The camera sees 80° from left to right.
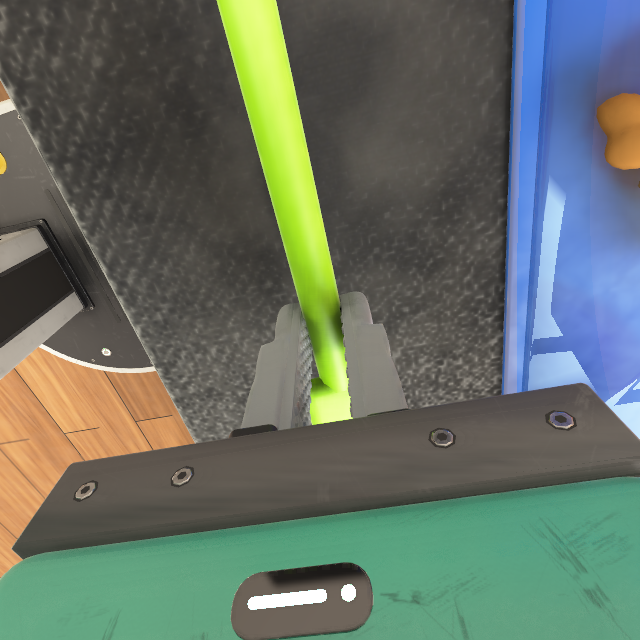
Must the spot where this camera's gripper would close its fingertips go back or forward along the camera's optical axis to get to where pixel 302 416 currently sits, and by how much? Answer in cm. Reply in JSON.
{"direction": "back", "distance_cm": 5.2}

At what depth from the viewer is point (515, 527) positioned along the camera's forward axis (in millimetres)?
52

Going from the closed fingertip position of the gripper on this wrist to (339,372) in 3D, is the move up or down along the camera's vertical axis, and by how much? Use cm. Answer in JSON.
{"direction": "down", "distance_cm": 2.3}

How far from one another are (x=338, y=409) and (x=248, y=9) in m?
0.14

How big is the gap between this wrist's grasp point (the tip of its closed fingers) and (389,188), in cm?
9.4

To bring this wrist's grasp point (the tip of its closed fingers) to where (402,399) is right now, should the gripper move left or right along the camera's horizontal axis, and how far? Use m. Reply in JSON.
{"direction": "right", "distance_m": 0.019}

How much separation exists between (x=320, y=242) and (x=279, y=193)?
0.072 ft

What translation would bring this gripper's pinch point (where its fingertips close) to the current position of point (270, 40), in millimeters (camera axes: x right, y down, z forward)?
(-16, -76, -60)

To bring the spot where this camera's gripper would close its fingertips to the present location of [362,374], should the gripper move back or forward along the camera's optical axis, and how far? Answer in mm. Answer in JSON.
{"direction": "back", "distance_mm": 56}

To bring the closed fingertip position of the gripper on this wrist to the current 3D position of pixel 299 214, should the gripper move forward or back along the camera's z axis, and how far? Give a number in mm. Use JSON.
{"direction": "back", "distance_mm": 38}

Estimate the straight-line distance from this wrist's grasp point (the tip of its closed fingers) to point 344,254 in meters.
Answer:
0.08

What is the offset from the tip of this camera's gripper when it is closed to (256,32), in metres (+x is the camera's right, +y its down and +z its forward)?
(-0.020, -0.077, -0.062)

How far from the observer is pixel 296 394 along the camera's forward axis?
113 millimetres

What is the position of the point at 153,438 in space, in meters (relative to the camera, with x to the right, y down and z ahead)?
(-0.612, 0.436, 1.387)

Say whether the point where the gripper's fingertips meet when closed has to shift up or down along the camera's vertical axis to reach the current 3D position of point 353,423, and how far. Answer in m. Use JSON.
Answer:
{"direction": "down", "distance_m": 0.022}

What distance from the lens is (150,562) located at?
0.06 m

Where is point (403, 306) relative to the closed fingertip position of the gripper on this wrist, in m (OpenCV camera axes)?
(0.053, -0.008, 0.084)

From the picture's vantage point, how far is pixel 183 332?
0.26 metres

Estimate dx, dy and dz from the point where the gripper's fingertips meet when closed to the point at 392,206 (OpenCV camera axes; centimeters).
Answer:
(3.9, -6.4, 5.2)
